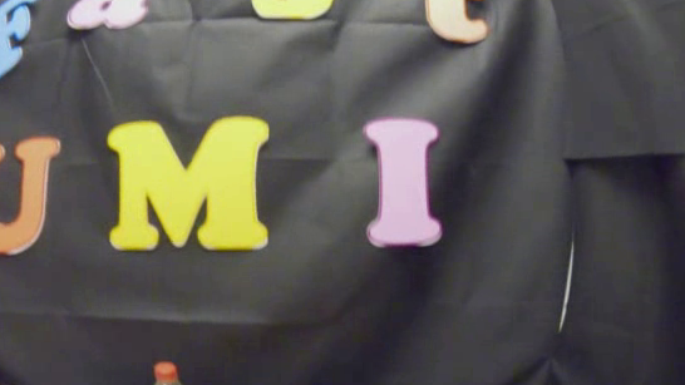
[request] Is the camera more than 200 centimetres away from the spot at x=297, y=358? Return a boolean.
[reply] False
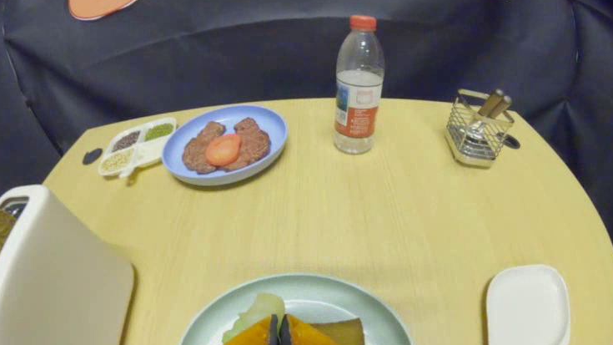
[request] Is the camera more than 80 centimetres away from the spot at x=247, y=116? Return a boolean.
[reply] False
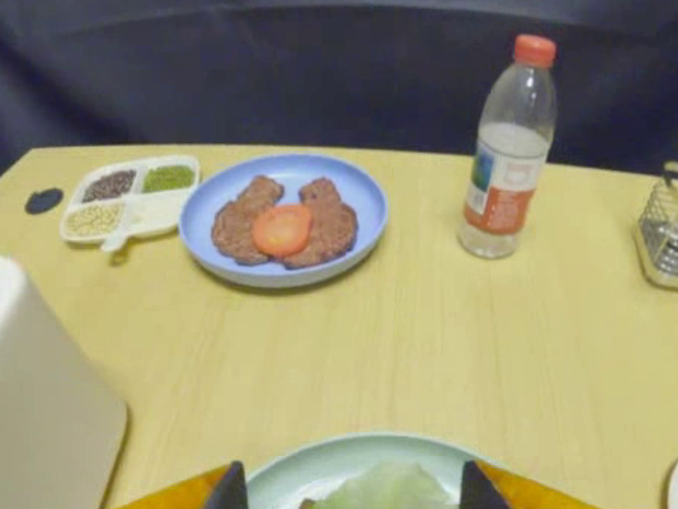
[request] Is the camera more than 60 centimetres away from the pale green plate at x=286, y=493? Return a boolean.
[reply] False
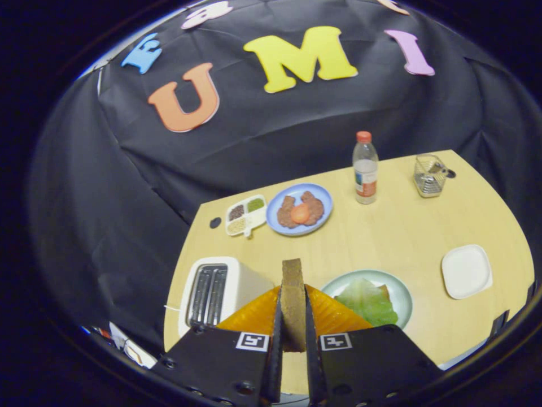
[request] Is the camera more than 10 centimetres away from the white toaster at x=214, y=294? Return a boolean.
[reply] True
